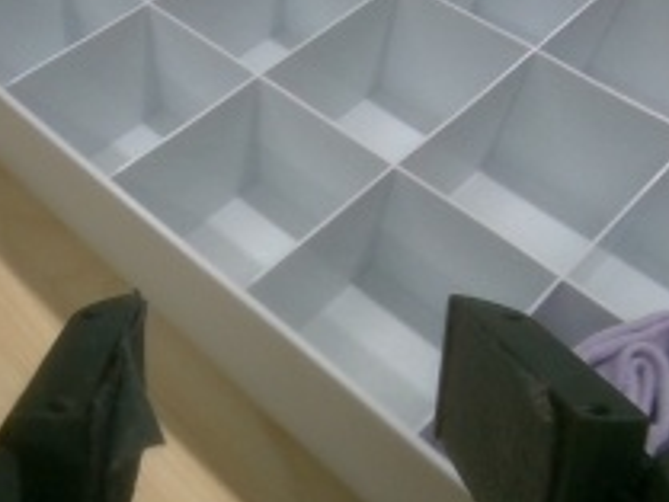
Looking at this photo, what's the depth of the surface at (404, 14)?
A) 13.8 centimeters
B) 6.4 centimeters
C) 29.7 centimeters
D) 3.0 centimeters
C
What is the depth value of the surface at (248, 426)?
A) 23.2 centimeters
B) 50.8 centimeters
A
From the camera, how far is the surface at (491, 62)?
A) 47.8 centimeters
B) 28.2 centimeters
B
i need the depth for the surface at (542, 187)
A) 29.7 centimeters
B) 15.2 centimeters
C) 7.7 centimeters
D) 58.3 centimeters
A
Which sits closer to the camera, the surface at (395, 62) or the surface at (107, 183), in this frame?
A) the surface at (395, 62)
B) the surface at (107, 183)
B
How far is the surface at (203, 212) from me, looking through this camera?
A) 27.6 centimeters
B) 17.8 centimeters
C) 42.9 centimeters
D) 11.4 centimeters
A
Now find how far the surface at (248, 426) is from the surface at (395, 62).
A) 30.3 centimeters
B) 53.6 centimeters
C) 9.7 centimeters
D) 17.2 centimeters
D
